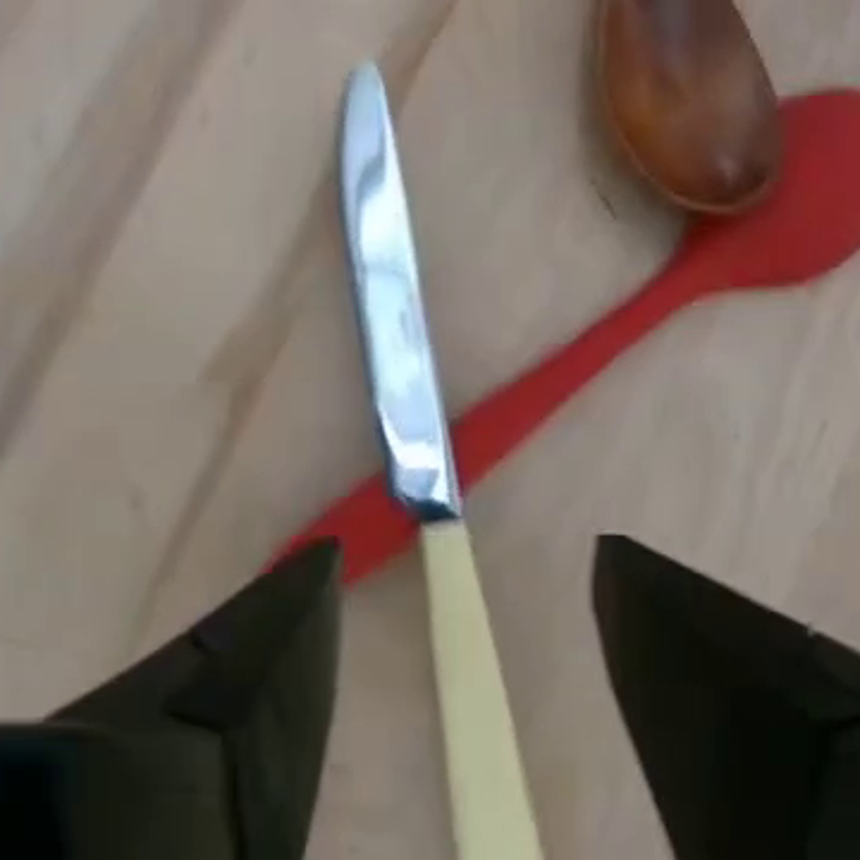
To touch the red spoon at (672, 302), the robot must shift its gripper 58 millimeters right, 21 millimeters up and 91 millimeters forward.
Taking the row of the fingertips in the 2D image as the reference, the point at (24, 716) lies below it.
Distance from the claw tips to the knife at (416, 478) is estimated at 67 millimeters.
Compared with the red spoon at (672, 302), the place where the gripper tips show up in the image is lower.
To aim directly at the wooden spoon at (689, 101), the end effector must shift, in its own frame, up.
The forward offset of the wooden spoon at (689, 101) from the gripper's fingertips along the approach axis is 101 millimeters.
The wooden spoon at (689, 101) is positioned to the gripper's right.
